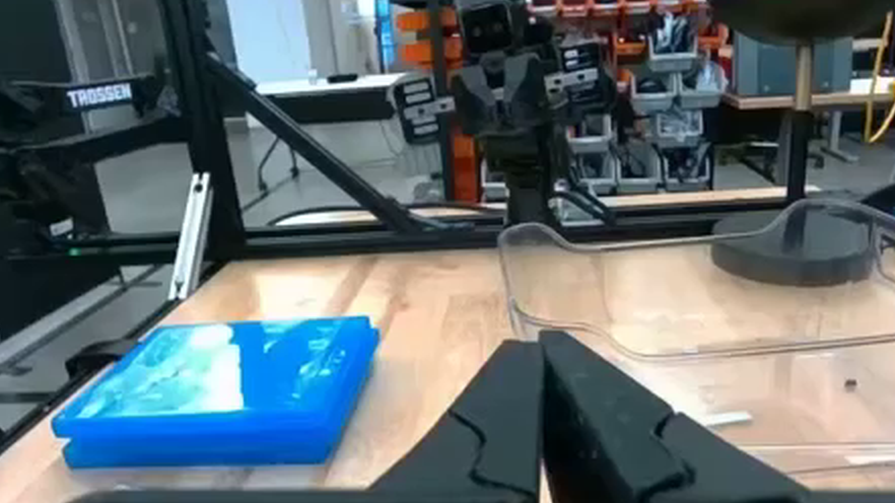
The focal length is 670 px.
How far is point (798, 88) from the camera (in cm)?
60.3
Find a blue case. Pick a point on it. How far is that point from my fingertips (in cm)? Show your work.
Where the fingertips would meet: at (541, 353), depth ~ 10.9 cm
Blue case: at (230, 392), depth ~ 42.9 cm
Ahead = object depth - fingertip depth = 42.9 - 10.9 = 32.0 cm
Right of the fingertips ~ -17.1 cm
Down from the fingertips ~ 8.0 cm
Distance = sqrt(ahead**2 + right**2 + down**2) = sqrt(32.0**2 + (-17.1)**2 + 8.0**2) = 37.2 cm
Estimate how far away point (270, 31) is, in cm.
459.8
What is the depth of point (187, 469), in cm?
40.3
